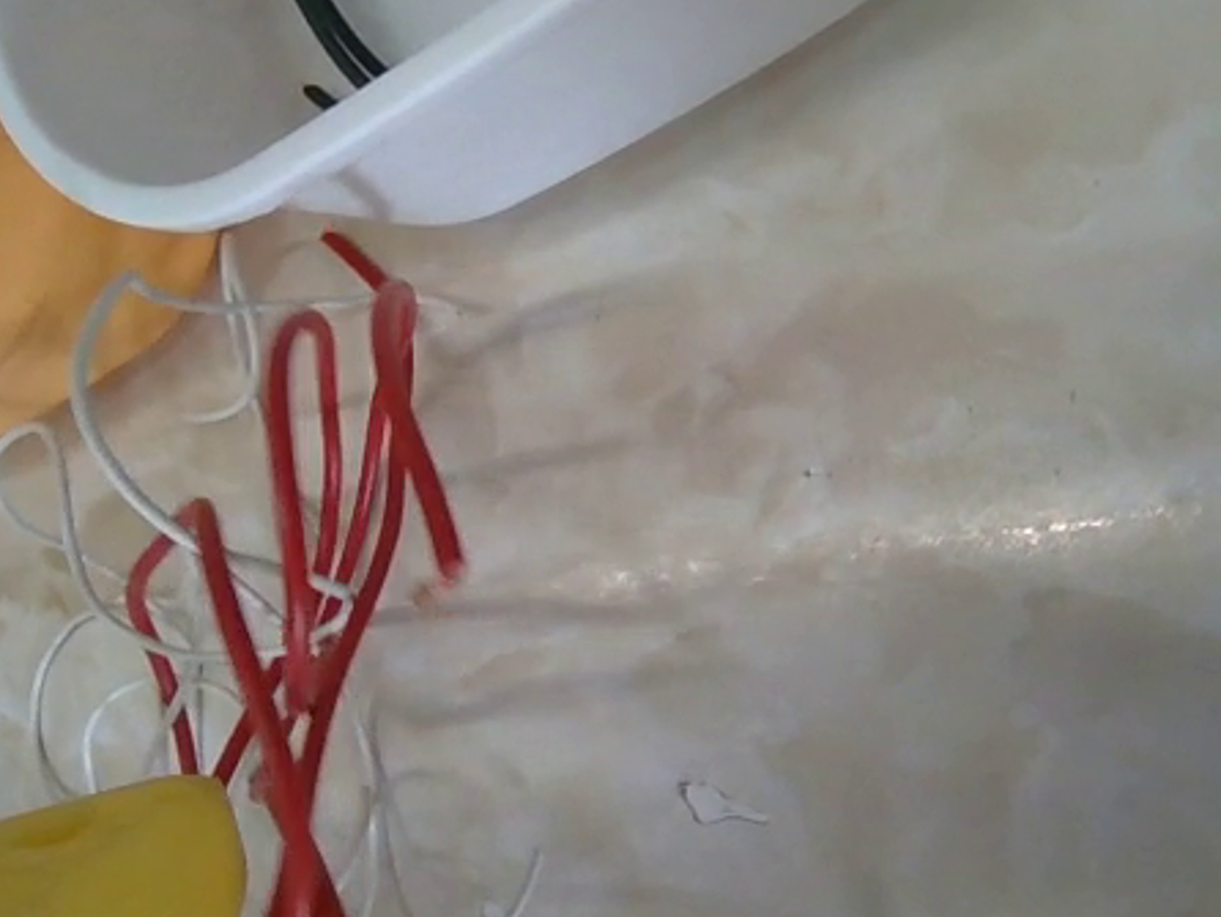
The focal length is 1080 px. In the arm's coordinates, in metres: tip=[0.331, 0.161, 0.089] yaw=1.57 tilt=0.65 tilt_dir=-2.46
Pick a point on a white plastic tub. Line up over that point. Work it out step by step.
White plastic tub: pixel (146, 50)
Going straight down, the gripper lands at: (989, 673)
Error right in the picture ≈ -0.132 m
Error up in the picture ≈ 0.104 m
Picture right, in the arm's axes = (cos(yaw), sin(yaw)) = (cos(1.57), sin(1.57)) = (0.001, 1.000)
Picture up, in the arm's axes = (-sin(yaw), cos(yaw)) = (-1.000, 0.001)
Move = error right × picture right + error up × picture up = -0.132 × (0.001, 1.000) + 0.104 × (-1.000, 0.001) = (-0.104, -0.132) m
Goal = tip + move = (0.331, 0.161) + (-0.104, -0.132) = (0.227, 0.029) m
Length of the move = √((-0.104)² + (-0.132)²) = 0.168 m
Lined up already (within 0.02 m)? 0.168 ≥ 0.02, so no
